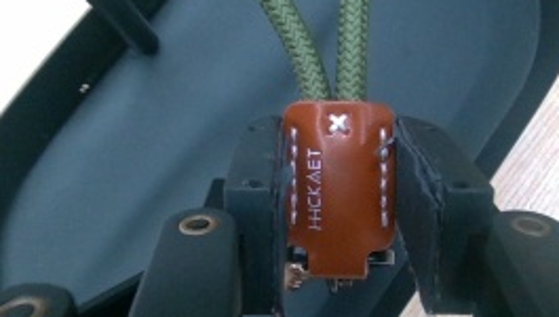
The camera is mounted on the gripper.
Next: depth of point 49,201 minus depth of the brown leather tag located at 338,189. 3.9 inches.
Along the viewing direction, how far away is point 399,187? 3.8 inches.
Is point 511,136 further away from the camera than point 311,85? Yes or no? Yes.
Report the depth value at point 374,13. 7.7 inches.
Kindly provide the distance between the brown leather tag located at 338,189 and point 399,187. 0.5 inches.
